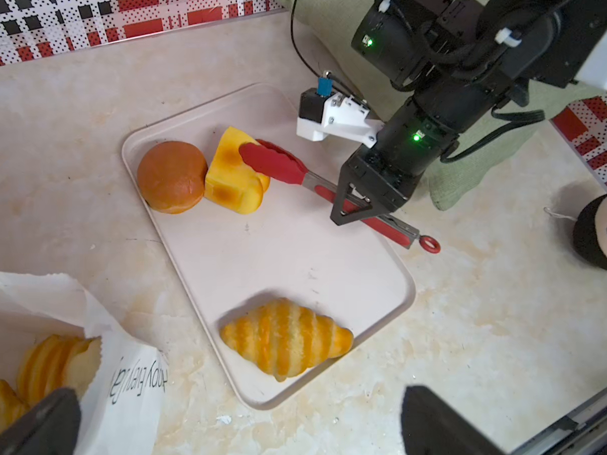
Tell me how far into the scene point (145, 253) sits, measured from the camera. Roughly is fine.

401 millimeters, roughly.

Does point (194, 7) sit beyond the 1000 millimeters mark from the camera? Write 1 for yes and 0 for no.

0

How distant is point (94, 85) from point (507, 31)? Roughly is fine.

Looks like 509 millimeters.

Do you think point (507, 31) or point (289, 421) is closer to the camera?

The closer one is point (507, 31).

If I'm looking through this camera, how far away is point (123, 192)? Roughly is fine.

It's about 420 millimeters away.

